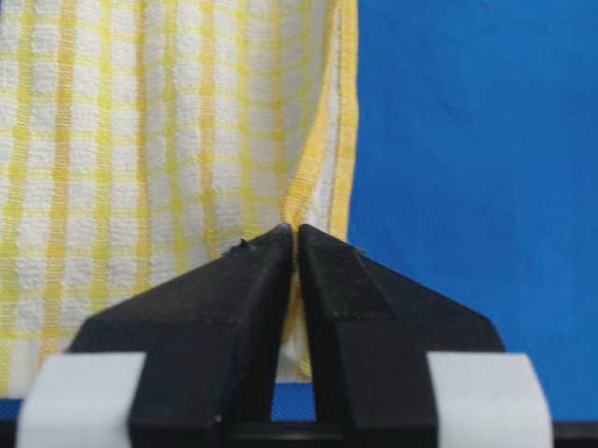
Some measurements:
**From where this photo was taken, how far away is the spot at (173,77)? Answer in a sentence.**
The distance from the camera to the spot at (173,77) is 21.3 cm.

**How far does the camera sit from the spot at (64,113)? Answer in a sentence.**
The photo places the spot at (64,113) at a depth of 20.5 cm.

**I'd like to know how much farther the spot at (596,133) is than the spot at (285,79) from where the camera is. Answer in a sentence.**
The distance from the camera to the spot at (596,133) minus the distance to the spot at (285,79) comes out to 4.9 cm.

